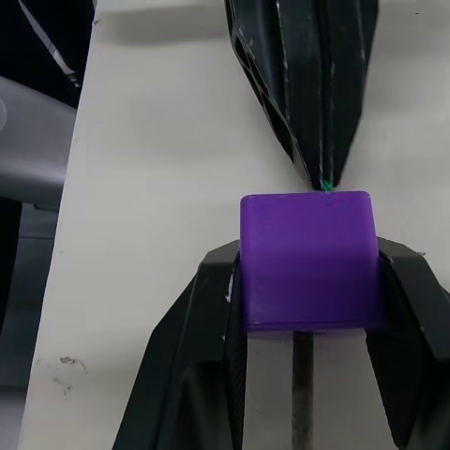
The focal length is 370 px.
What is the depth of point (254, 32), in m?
0.082
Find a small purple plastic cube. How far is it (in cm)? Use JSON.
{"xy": [307, 261], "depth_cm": 7.6}
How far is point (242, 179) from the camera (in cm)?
11.3
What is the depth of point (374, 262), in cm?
7.5
